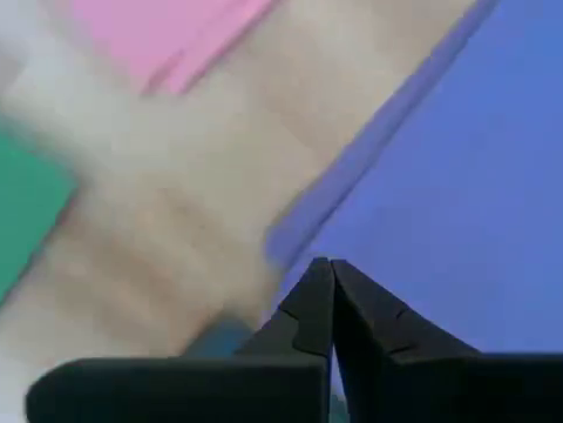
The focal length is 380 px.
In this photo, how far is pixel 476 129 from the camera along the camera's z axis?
15.3 cm

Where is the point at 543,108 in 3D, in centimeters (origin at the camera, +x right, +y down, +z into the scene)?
(11.0, -4.3, 15.4)

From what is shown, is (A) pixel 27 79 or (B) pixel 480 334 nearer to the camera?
(A) pixel 27 79

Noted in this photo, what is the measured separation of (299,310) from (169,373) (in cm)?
4.0

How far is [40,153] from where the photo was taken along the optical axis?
140mm

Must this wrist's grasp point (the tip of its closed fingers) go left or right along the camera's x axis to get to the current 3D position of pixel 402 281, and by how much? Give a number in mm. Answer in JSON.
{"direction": "right", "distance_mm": 36}

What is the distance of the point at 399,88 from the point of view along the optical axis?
0.148m

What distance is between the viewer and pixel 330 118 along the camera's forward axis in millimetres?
148

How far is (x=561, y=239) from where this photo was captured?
0.164 meters

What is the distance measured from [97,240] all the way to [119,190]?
0.021 meters

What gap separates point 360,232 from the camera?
15.5cm

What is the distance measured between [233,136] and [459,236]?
4.02 inches

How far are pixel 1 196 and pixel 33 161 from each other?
0.68 inches

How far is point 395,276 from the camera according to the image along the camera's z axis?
0.159 m

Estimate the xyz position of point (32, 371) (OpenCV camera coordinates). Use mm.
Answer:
(-97, 62, 151)

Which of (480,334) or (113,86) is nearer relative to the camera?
(113,86)

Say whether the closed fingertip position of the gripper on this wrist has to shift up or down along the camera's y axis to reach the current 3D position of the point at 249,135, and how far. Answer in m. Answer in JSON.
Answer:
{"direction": "up", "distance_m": 0.048}

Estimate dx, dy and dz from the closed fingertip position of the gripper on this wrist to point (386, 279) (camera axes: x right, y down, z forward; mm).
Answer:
(29, 9, 50)

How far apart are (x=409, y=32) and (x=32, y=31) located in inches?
5.38

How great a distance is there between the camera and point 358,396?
7.5 centimetres

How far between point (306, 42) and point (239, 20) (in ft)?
0.084

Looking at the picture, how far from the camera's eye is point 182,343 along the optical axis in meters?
0.154

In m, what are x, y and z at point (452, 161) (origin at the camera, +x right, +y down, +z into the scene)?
(0.070, -0.020, 0.154)

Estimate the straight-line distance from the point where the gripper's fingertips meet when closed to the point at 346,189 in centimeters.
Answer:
5.3
